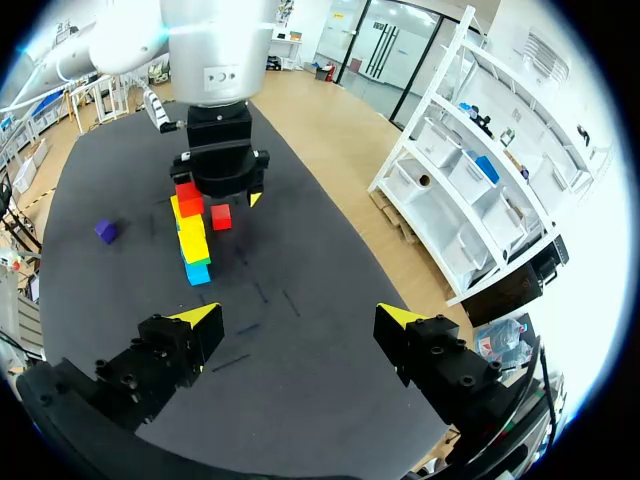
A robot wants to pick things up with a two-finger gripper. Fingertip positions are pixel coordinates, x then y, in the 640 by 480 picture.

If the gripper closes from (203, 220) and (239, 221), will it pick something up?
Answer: No

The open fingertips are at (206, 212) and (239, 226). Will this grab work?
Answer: Yes

